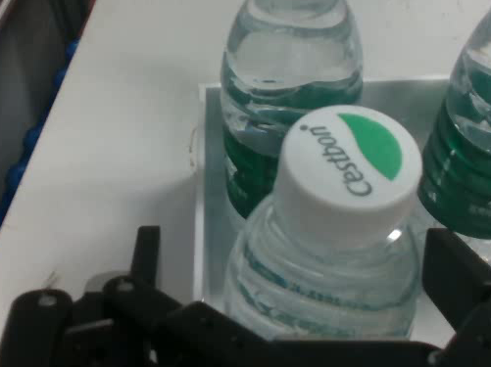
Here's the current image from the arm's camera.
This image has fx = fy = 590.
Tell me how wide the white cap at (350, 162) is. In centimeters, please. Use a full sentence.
The breadth of the white cap at (350, 162) is about 3.1 centimeters.
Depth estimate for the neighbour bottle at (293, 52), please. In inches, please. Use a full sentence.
The z-distance from the camera to the neighbour bottle at (293, 52) is 8.7 inches.
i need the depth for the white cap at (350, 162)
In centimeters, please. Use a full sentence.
Seen from the camera, the white cap at (350, 162) lies at a depth of 13.8 centimeters.
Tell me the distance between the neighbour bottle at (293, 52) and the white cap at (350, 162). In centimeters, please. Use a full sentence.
The segment joining the neighbour bottle at (293, 52) and the white cap at (350, 162) has a length of 9.1 centimeters.
